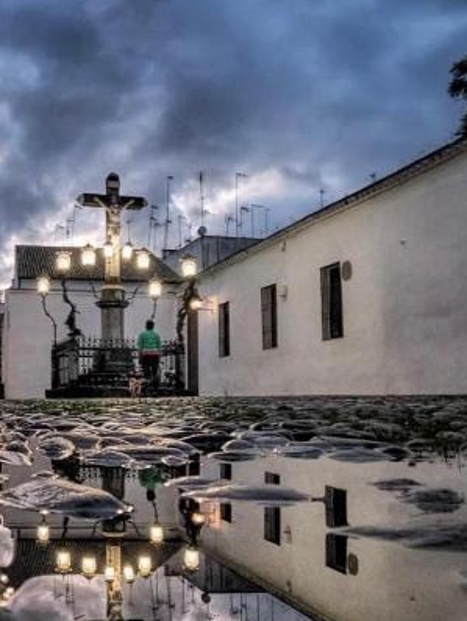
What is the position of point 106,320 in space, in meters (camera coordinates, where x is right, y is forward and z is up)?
(-3.50, 18.94, -0.29)

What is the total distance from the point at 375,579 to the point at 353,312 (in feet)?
43.7

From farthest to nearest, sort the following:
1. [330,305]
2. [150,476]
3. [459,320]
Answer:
[330,305]
[459,320]
[150,476]

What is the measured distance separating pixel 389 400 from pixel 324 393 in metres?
5.34

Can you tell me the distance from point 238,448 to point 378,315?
10508 millimetres

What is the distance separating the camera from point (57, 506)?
1.54 m

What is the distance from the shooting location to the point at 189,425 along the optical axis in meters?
4.86

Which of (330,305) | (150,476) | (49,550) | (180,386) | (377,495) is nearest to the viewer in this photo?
(49,550)

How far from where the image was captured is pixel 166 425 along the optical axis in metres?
4.90

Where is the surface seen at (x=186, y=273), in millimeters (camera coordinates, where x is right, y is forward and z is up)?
(-1571, 22509, 1150)

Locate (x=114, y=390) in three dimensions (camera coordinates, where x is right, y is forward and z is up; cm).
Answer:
(-302, 1734, -203)

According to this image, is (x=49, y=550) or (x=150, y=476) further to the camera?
(x=150, y=476)

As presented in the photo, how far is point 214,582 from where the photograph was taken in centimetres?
96

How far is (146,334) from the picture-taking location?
22608mm

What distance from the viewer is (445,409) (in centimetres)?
659

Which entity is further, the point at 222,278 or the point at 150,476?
the point at 222,278

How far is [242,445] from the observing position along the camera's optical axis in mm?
3352

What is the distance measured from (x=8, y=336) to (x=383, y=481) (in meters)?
27.6

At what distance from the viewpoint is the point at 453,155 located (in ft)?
37.6

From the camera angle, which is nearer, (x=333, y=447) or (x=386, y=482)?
(x=386, y=482)

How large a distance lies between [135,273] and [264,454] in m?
31.6

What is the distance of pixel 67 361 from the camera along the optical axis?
65.0 feet

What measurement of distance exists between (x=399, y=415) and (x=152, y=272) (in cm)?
2862
